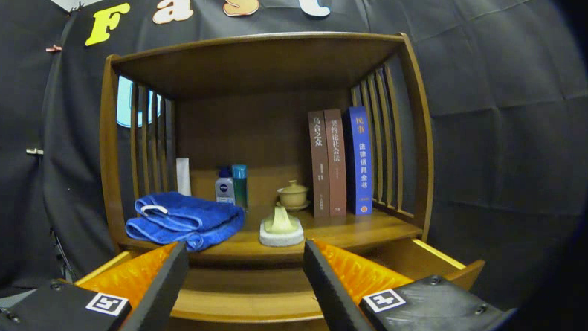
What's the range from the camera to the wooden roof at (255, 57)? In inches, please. It's about 16.0 inches away.
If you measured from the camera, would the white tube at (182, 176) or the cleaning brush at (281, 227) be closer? It's the cleaning brush.
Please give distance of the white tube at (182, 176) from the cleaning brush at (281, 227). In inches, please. Close to 13.7 inches.
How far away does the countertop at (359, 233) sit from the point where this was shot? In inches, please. 16.5 inches from the camera.
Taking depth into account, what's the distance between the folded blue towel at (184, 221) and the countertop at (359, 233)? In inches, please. It comes to 12.2 inches.
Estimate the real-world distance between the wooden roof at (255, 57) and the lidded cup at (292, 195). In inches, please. 14.7 inches or so.
